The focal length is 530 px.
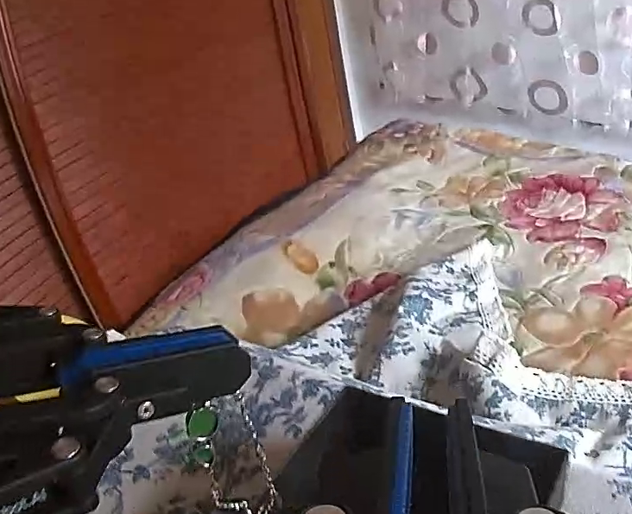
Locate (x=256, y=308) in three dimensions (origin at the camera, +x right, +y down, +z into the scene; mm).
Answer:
(-98, 84, 872)

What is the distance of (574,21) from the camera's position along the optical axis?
1615mm

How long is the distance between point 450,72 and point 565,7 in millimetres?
559

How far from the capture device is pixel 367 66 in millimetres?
2248

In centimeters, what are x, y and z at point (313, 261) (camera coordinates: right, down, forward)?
(-0.4, 0.8, 97.6)

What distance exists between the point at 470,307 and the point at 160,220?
2.130 feet

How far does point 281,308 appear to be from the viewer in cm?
87.7

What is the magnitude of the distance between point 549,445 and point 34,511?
21.0cm

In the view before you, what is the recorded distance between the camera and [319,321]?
2.861 ft

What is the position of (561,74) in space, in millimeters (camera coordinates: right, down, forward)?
(885, -699, 1753)

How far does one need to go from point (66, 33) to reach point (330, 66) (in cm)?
150.3

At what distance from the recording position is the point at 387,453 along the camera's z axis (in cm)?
9.7

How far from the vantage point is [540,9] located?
1674 mm

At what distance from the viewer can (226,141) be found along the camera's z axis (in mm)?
1192

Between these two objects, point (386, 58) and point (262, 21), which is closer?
point (262, 21)

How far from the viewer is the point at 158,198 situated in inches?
42.03

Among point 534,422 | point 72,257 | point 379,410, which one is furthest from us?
point 72,257

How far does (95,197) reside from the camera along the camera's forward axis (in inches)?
37.10

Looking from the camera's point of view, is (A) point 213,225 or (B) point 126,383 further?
(A) point 213,225

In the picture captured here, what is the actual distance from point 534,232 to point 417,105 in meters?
1.371

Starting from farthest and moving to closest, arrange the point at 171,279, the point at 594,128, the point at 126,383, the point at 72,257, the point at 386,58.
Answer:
the point at 386,58 > the point at 594,128 > the point at 171,279 > the point at 72,257 > the point at 126,383

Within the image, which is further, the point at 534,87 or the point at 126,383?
the point at 534,87

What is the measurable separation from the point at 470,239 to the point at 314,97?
2.113 ft
